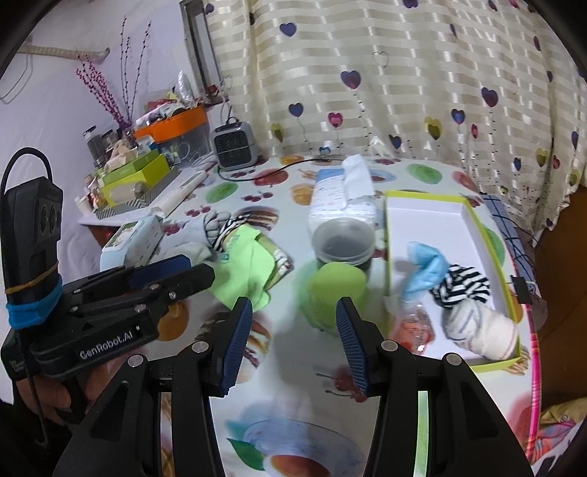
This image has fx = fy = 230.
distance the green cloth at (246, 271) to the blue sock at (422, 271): 193 mm
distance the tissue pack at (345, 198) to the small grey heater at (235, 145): 419 mm
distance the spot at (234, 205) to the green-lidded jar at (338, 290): 330 mm
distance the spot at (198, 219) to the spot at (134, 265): 145 mm
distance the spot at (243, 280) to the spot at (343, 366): 151 mm
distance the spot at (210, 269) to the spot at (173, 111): 762 mm
